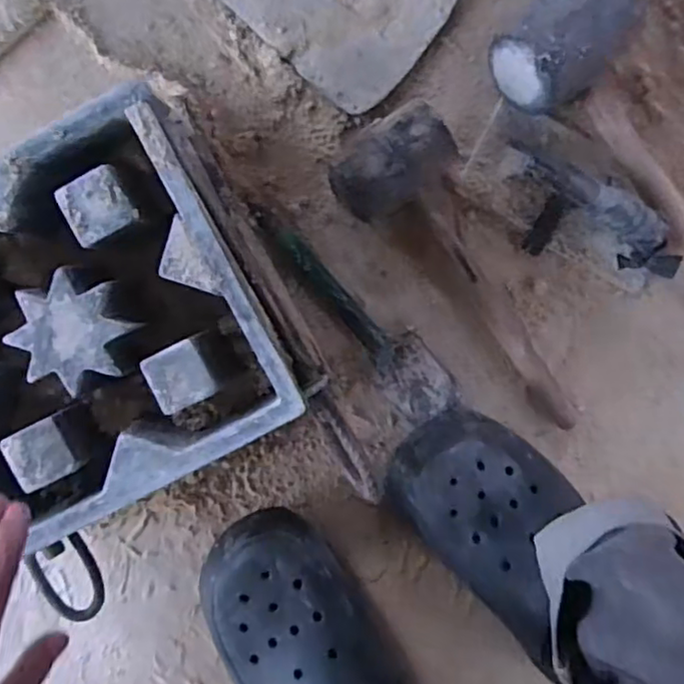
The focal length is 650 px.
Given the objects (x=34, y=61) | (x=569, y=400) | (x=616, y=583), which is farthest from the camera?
(x=569, y=400)

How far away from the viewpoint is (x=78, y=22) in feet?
1.639

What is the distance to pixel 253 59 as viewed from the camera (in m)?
0.505

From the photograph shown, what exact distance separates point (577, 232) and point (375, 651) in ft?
1.201

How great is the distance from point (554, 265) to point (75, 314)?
0.376m

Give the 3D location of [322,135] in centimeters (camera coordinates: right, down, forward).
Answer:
(-1.6, -16.4, 51.5)

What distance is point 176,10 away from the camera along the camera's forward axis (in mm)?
502

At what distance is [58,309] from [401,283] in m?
0.264

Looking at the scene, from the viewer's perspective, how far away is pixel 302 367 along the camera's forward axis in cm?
46.0

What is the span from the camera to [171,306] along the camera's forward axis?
474 mm

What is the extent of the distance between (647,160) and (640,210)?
49 mm

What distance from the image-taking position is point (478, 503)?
0.489 meters

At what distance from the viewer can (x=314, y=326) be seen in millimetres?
521

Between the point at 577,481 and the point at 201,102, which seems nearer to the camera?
the point at 201,102

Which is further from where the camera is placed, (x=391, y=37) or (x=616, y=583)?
(x=391, y=37)

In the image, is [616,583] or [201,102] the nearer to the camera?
[616,583]

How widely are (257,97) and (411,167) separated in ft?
0.464

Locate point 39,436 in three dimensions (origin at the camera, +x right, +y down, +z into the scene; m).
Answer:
(-0.191, 0.059, 0.398)

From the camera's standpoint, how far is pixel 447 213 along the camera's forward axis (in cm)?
52.8

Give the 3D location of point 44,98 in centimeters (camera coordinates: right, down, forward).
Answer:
(-23.8, -19.4, 50.4)

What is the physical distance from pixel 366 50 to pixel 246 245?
6.99 inches

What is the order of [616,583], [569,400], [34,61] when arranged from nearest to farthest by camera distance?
[616,583] < [34,61] < [569,400]

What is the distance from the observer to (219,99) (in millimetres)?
505
